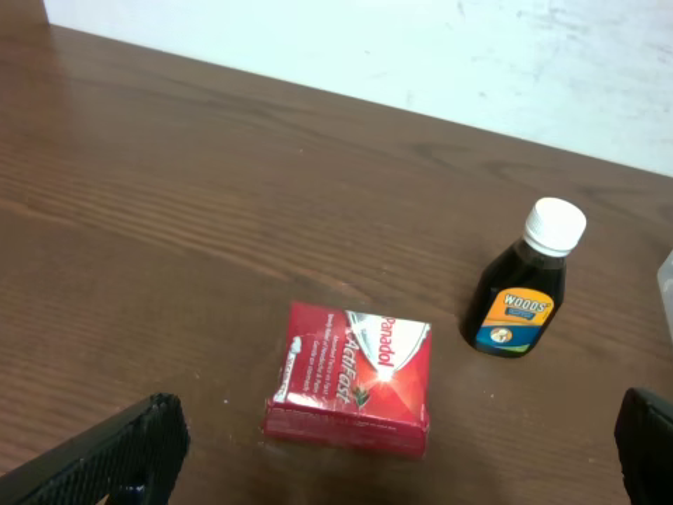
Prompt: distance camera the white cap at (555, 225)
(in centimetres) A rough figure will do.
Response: 25 cm

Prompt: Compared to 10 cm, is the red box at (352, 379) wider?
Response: no

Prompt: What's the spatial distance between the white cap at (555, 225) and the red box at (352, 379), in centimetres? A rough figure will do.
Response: 14 cm

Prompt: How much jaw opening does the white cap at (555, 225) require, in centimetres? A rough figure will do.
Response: 3 cm

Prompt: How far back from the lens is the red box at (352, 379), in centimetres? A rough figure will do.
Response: 24 cm

